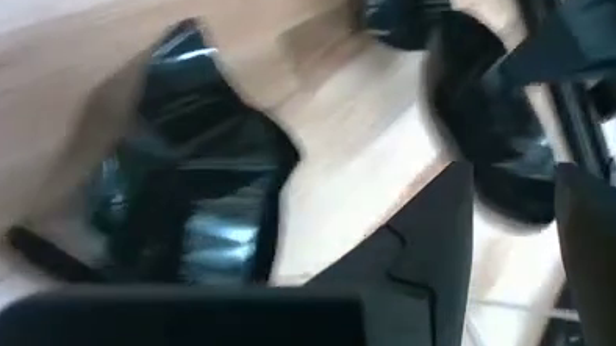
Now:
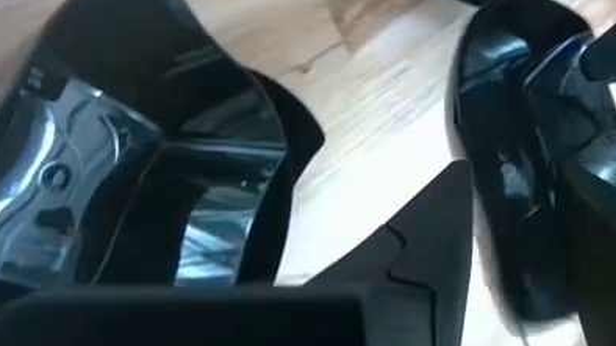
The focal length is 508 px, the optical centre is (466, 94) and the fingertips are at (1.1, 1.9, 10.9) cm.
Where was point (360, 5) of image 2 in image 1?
[314, 57]
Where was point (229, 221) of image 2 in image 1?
[238, 223]
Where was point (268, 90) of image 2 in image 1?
[261, 119]
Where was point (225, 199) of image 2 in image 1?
[235, 206]
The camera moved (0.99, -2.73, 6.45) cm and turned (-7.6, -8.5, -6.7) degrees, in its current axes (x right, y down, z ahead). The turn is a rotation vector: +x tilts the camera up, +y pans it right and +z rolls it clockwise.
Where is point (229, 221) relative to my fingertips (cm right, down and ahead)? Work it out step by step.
Same point in image 1: (238, 223)
Lens distortion: small
With the camera's turn undone = (238, 223) rotated by (7.6, 8.5, 6.7) degrees = (319, 127)
Disparity in y = 127 - 221 = -94 px
Pixels from centre = 127 - 94 = 33 px
Depth = (focal length · move down - pixels from centre · move ahead) / disparity = (508 · (-2.73) - 33 · 6.45) / (-94) = (-1386.84 - 212.85) / (-94) = -1599.69 / (-94) = 17.0 cm
Right of the camera = (x - centre x) · depth / focal length = (229 - 466) · 17.0 / 508 = -7.9 cm
Down from the camera = (y - centre y) · depth / focal length = (221 - 94) · 17.0 / 508 = 4.2 cm
From the fingertips = (right, down, depth) - fingertips = (-7.9, 4.2, 17.0) - (1.1, 1.9, 10.9) = (-9.0, 2.3, 6.1) cm
Is that point where the fingertips would close? no
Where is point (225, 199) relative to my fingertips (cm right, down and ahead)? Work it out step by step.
Same point in image 1: (235, 206)
Lens distortion: small
With the camera's turn undone = (235, 206) rotated by (7.6, 8.5, 6.7) degrees = (317, 112)
Disparity in x = 317 - 225 = 92 px
Pixels from centre = 317 - 466 = -149 px
Depth = (focal length · move right - pixels from centre · move ahead) / disparity = (508 · 0.99 - (-149) · 6.45) / 92 = (502.92 - (-961.05)) / 92 = 1463.97 / 92 = 15.9 cm
Right of the camera = (x - centre x) · depth / focal length = (225 - 466) · 15.9 / 508 = -7.5 cm
Down from the camera = (y - centre y) · depth / focal length = (199 - 94) · 15.9 / 508 = 3.3 cm
From the fingertips = (right, down, depth) - fingertips = (-7.5, 3.3, 15.9) - (1.1, 1.9, 10.9) = (-8.6, 1.4, 5.0) cm
Is that point where the fingertips would close? no
